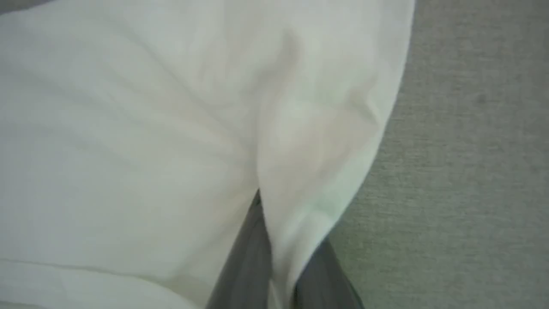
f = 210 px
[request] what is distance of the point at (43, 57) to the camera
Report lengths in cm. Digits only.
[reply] 14.1
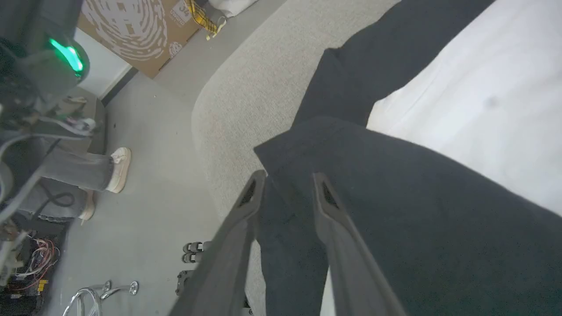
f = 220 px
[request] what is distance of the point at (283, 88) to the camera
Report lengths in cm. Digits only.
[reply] 25.3
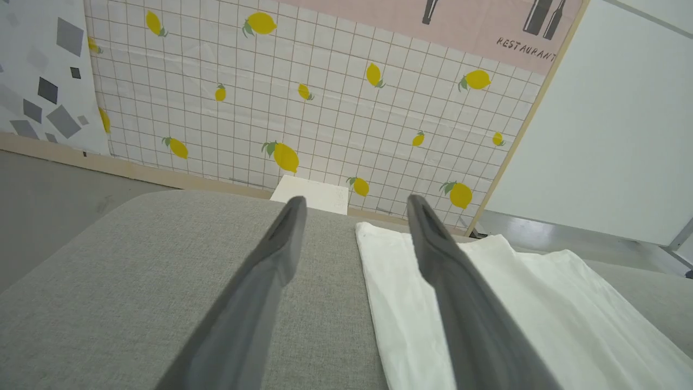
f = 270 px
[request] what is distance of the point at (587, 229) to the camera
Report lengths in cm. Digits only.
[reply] 117.1
